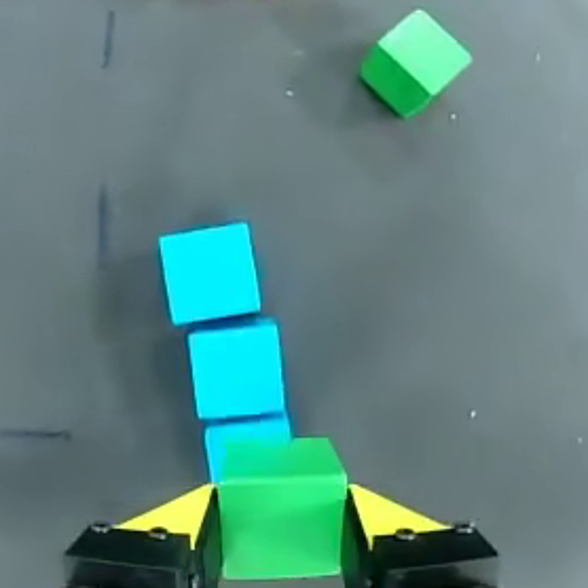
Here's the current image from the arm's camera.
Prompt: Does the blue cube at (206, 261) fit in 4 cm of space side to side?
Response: Yes.

